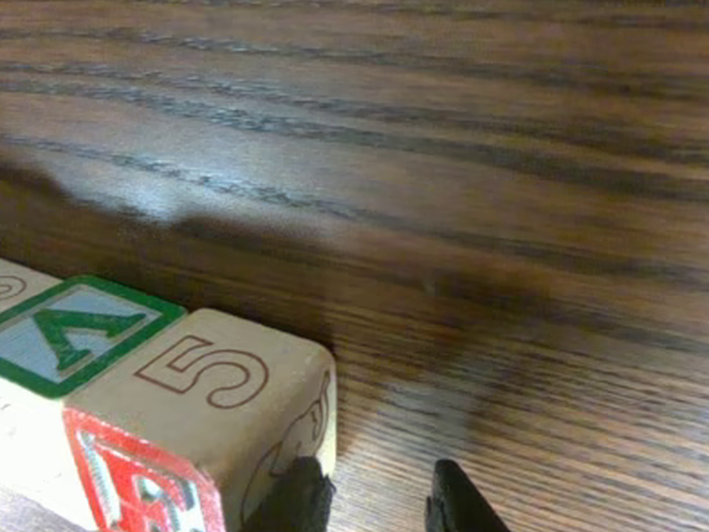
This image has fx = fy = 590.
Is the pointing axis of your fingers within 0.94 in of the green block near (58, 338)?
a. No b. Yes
a
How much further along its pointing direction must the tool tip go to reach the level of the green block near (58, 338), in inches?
0.7 in
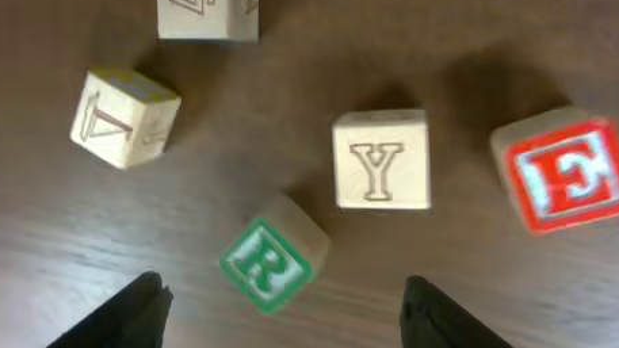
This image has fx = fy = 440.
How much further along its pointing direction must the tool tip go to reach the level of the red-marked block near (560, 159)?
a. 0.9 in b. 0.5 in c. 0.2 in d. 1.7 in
d
